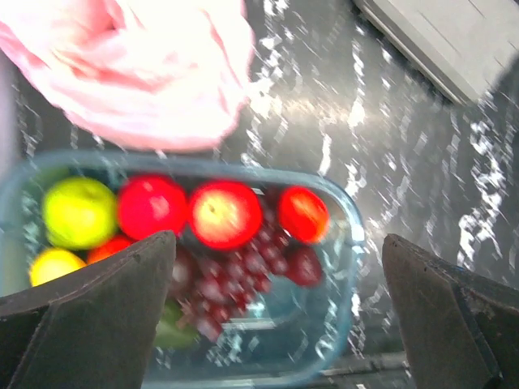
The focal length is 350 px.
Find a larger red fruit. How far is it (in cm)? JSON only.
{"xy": [153, 208], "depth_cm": 34.6}
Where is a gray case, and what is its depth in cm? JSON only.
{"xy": [461, 36], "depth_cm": 39.8}
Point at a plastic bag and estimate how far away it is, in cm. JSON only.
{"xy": [137, 62], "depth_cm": 26.7}
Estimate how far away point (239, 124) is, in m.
0.416
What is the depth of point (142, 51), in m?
0.260
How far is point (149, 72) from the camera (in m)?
0.281
